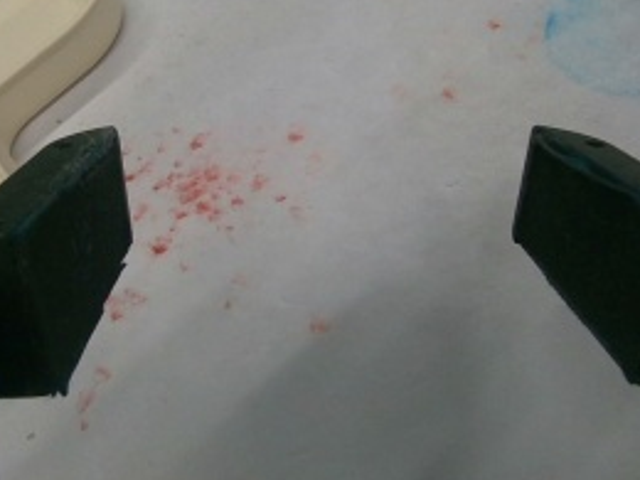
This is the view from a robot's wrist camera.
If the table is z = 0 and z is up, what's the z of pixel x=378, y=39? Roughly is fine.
0 centimetres
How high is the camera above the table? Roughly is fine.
12 centimetres
